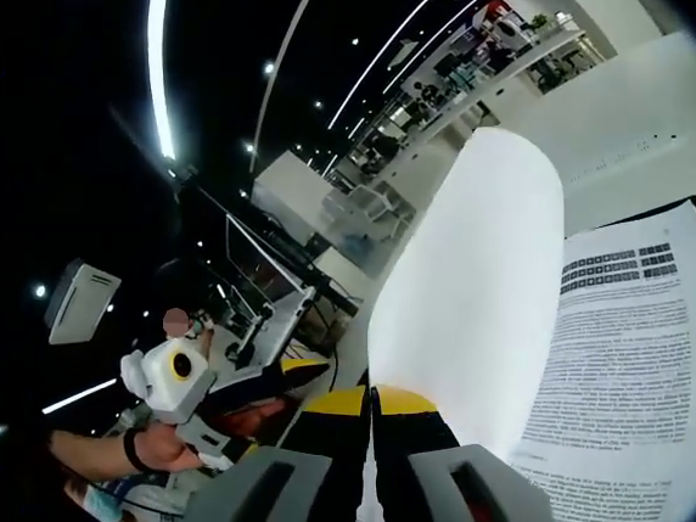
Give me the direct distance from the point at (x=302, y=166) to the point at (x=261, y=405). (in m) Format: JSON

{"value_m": 5.04}

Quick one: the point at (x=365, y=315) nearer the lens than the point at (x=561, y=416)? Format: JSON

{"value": false}

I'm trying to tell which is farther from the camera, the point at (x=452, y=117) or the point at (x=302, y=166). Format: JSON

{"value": "point at (x=302, y=166)"}

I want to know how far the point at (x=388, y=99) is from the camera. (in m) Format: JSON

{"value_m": 4.70}

